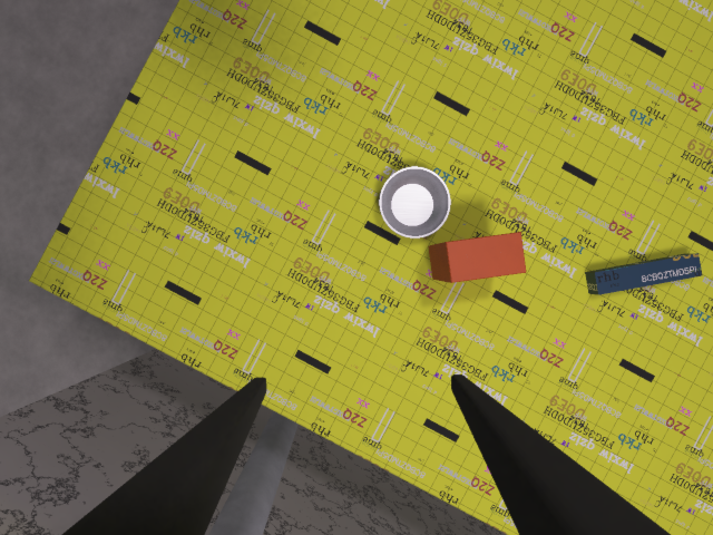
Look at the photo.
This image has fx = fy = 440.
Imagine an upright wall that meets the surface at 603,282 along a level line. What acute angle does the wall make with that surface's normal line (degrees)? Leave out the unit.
1

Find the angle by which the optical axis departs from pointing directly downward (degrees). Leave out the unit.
1

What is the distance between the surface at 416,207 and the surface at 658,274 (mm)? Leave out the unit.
298

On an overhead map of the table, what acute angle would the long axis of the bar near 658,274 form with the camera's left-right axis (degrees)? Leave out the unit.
10

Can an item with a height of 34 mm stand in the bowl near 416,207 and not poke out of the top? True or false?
false

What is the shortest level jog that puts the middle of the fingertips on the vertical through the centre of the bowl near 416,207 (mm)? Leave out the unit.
130

